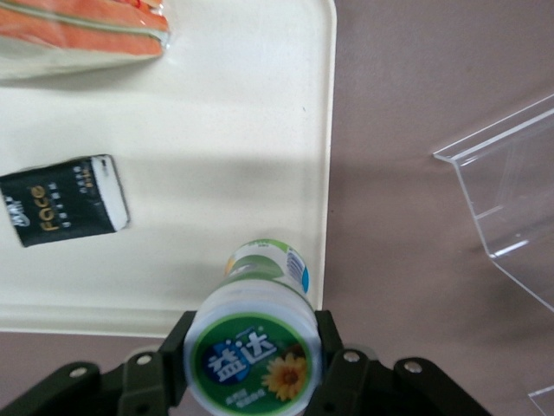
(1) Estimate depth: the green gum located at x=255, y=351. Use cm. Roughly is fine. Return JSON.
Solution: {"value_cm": 12}
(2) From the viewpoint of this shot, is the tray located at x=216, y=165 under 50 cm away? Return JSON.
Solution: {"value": true}
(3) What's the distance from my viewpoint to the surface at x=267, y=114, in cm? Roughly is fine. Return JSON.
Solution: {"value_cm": 24}
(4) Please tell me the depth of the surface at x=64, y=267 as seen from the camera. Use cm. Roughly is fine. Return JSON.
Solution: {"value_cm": 27}
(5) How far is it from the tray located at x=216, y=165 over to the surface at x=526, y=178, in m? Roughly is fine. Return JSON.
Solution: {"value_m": 0.23}
